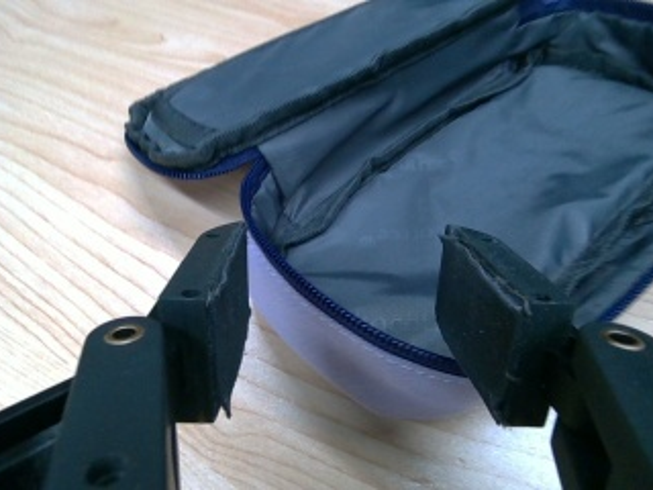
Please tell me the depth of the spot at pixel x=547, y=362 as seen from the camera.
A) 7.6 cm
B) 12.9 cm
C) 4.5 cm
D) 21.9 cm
A
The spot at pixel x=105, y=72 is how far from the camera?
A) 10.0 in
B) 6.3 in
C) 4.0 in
A
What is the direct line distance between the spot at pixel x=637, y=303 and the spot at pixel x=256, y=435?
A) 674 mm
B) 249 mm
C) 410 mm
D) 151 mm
D
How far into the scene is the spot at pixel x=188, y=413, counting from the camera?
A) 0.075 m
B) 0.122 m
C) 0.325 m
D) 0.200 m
A
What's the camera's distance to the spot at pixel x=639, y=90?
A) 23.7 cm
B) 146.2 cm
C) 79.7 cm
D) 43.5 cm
A
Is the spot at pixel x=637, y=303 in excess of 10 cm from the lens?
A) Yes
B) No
A
